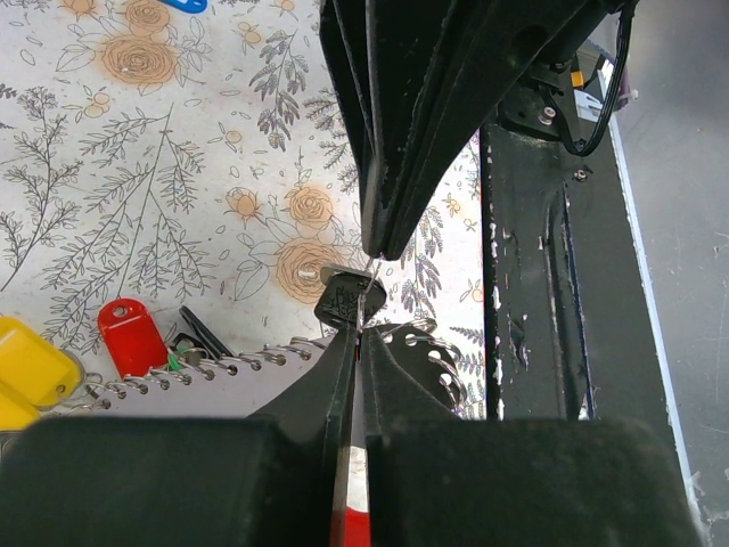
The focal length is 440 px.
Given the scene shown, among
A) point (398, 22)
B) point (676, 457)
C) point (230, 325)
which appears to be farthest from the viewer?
point (676, 457)

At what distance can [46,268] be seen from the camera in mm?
208

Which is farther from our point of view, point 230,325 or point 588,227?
point 588,227

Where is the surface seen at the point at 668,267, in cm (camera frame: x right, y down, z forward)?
(22.4, -0.9, 32.7)

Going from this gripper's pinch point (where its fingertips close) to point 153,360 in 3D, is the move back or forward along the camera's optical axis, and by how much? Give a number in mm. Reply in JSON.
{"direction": "forward", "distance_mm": 49}

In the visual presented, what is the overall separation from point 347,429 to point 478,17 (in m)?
0.089

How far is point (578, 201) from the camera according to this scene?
12.85 inches

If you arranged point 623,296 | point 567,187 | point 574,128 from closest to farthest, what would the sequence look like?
point 623,296
point 567,187
point 574,128

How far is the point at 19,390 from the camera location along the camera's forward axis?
0.182 meters

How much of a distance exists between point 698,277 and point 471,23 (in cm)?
33.8

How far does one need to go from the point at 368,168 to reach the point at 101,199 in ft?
0.543

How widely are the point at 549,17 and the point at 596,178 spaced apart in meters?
0.290

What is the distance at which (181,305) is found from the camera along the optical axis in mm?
219

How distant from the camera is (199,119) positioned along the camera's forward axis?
0.869 ft

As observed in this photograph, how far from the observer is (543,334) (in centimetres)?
27.4

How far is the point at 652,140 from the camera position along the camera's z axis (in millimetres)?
387

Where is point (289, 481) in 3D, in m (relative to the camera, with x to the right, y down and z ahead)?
(-0.008, 0.020, 0.044)

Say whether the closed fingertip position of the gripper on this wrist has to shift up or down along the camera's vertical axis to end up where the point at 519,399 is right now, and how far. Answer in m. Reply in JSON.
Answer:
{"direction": "down", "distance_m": 0.050}

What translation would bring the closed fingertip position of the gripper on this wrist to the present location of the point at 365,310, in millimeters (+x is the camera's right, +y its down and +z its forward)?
(3, -7, 14)

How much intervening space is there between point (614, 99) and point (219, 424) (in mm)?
377

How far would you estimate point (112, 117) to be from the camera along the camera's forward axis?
0.815 ft

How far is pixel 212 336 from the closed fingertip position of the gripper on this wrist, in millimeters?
95

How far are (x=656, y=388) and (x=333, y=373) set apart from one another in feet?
0.865

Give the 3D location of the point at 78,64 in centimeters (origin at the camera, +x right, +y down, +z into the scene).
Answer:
(-16.9, -12.6, 25.6)

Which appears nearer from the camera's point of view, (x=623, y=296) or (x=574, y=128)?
(x=623, y=296)

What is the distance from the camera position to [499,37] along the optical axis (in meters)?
0.092
